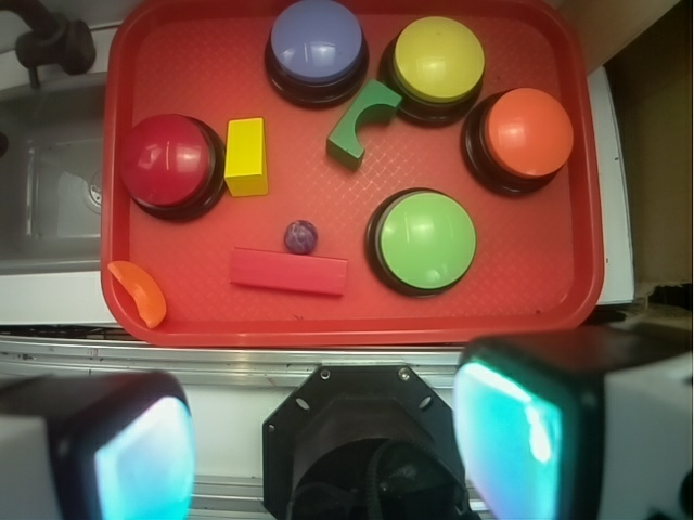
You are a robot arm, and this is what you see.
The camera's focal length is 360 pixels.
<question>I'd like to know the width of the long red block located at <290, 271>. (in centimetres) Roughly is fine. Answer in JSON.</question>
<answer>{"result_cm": 3}</answer>
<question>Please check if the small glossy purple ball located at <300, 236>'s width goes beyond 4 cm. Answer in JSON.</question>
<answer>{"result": false}</answer>
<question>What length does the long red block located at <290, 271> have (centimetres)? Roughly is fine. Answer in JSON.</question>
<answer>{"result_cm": 9}</answer>
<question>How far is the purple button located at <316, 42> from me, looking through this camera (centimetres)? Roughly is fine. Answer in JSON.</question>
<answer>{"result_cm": 27}</answer>
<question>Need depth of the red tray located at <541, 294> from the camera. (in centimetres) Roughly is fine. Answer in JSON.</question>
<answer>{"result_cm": 29}</answer>
